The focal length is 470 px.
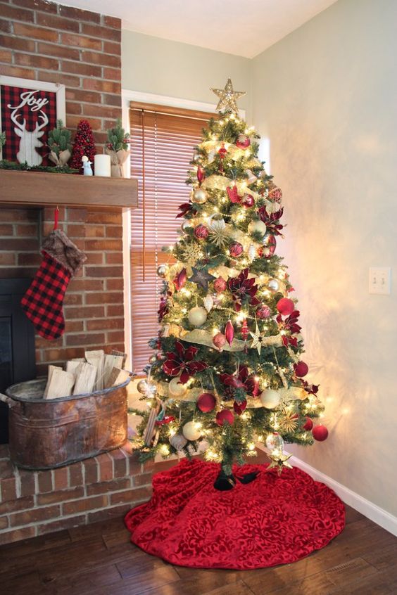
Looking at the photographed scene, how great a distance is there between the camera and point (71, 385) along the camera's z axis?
2.21 meters

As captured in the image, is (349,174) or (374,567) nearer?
(374,567)

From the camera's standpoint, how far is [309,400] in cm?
240

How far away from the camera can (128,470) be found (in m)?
2.22

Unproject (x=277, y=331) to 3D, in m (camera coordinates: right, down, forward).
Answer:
(0.36, 0.16, 2.13)

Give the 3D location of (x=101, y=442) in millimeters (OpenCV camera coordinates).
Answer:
(-458, 684, 2219)

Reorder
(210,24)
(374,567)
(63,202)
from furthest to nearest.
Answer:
1. (210,24)
2. (63,202)
3. (374,567)

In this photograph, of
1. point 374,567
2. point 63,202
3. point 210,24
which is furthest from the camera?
point 210,24

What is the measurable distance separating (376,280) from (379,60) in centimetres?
99

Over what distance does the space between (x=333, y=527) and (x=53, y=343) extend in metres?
1.61

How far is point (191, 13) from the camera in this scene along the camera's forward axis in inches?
98.4

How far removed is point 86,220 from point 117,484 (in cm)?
135

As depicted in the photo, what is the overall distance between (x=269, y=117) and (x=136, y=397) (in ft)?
6.33

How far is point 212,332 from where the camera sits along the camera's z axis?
205 centimetres

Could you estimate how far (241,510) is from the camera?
213 cm

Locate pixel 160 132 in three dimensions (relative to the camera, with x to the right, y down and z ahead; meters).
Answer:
(-0.24, -1.02, 2.89)

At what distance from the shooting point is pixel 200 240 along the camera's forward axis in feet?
7.01

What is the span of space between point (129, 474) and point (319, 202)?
1.68m

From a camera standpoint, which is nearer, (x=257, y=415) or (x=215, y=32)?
(x=257, y=415)

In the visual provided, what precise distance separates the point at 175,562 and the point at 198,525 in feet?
0.66

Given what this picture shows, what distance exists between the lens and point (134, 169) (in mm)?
2844

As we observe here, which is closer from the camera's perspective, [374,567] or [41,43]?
[374,567]

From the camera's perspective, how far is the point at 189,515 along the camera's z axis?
2072mm
